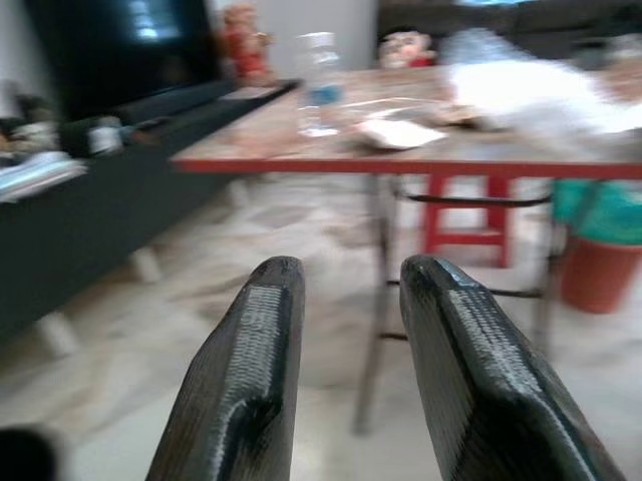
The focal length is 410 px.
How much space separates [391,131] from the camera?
1.722 feet

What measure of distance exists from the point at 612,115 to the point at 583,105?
3.3cm

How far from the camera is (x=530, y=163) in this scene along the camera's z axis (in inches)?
18.22

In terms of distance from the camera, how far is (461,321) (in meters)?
0.066

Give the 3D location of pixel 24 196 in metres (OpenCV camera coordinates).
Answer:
(-0.733, -0.100, 0.966)

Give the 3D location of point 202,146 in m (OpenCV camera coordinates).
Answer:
(-0.195, -0.143, 0.630)

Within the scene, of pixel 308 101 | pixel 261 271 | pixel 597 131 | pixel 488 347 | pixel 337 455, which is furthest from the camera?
pixel 337 455

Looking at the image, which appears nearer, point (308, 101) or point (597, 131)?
point (597, 131)

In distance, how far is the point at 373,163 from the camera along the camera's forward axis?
20.20 inches

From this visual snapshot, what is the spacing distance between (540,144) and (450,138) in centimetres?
11.1

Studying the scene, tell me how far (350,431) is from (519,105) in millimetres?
801

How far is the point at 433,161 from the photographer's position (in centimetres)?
49.1

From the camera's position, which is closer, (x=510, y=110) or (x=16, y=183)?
(x=510, y=110)

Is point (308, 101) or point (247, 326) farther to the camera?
point (308, 101)

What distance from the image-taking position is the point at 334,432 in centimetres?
96.2

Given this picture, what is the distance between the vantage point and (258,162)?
558mm

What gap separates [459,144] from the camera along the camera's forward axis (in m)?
0.524

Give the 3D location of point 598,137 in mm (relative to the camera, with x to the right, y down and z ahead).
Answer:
(314, -116, 464)

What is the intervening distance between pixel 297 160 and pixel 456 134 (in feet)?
0.746

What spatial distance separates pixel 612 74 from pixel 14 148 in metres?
1.422

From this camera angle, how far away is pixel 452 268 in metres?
0.083

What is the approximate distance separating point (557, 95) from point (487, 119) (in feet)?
0.276

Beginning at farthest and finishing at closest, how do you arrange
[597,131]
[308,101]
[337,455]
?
[337,455] → [308,101] → [597,131]
